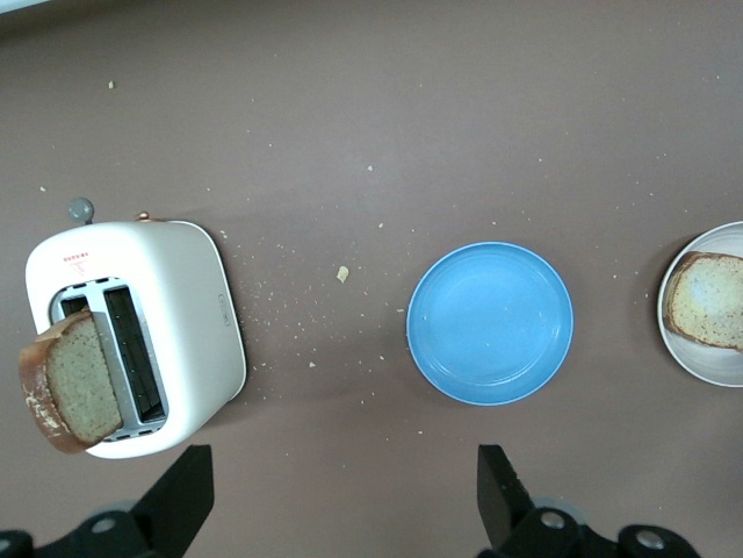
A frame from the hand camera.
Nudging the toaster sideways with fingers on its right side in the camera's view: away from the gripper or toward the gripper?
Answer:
away from the gripper
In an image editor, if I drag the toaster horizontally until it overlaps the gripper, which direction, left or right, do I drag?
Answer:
right
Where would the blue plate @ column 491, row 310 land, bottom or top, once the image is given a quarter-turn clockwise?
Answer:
bottom
